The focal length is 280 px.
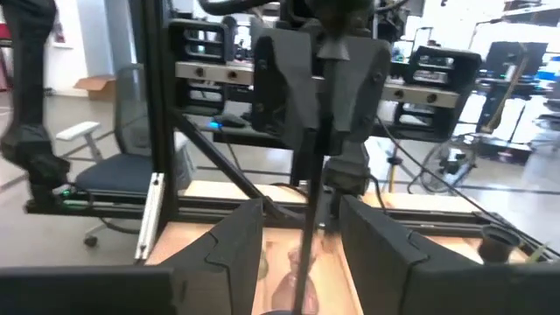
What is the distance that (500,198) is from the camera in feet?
8.767

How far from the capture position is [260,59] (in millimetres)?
153

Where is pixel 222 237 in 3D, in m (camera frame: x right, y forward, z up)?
(-0.013, 0.070, -0.019)

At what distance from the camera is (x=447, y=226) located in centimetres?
62.5

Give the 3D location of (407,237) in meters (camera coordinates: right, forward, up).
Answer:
(0.033, 0.071, -0.019)

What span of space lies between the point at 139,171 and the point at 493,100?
4621 mm

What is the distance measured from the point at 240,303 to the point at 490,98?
5.068 meters

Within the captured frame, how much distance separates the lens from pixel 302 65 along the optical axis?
0.450ft

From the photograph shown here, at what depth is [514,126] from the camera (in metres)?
4.112

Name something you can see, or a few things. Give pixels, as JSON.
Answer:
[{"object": "stem", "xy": [309, 222]}]

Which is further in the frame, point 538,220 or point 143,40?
point 538,220

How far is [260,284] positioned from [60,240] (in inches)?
71.28

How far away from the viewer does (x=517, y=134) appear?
410.0 centimetres

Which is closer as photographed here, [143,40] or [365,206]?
[365,206]

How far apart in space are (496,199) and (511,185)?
1.605 ft

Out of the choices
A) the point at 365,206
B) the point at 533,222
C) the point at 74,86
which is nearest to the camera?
the point at 365,206

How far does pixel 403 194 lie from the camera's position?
0.743 meters

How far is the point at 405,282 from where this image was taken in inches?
2.50
